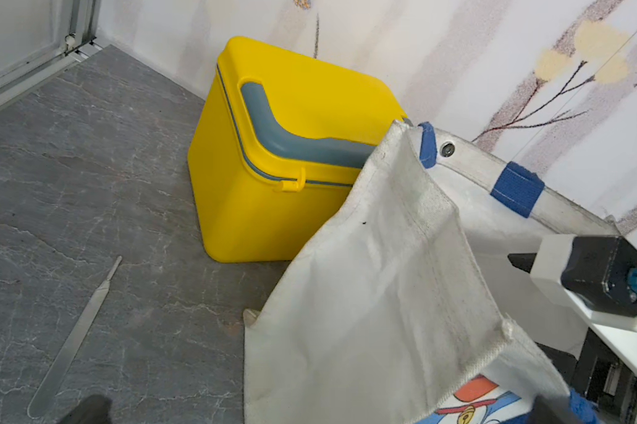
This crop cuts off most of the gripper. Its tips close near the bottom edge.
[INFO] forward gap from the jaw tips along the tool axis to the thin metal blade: 15.8cm.
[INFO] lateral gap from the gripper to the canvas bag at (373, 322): 3.2cm right.
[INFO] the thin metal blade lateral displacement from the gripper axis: 17.6cm left.
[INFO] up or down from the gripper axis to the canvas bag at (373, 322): Down.
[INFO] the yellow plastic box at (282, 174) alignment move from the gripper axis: 3.0cm left, 5.4cm down.
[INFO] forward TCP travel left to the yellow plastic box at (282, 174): 23.0cm.
